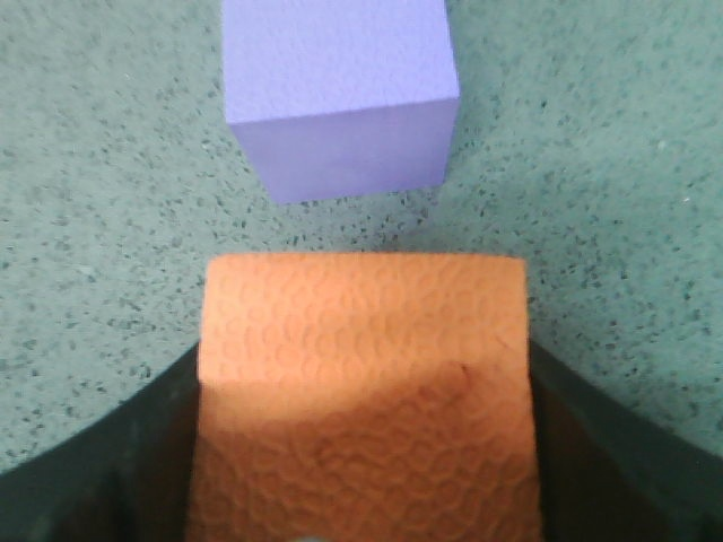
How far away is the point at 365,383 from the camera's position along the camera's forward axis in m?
0.094

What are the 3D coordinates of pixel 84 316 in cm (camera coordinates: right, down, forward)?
(-9.4, 2.3, 18.9)

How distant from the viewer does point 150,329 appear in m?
0.186

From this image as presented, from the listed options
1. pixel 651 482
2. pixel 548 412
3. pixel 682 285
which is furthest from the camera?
pixel 682 285

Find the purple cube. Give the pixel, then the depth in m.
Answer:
[337, 92], 0.138 m

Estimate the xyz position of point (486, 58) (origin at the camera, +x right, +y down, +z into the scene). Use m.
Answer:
(0.046, -0.071, 0.207)

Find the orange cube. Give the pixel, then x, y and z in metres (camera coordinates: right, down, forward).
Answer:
(364,385), at (0.000, 0.023, 0.094)

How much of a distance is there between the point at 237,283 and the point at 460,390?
1.69 inches

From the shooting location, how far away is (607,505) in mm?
70

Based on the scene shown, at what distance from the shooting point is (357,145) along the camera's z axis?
0.504 ft

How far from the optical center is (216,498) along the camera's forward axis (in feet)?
0.289

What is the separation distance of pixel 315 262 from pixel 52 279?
13.4 centimetres

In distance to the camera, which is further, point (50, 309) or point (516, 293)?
point (50, 309)

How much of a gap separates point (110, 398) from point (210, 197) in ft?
0.242

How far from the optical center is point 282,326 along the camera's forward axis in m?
0.097

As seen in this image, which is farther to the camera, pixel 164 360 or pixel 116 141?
pixel 116 141

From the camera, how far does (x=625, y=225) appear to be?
186 millimetres

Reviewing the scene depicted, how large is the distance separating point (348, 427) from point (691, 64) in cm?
18.8

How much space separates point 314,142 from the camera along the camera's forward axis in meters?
0.150
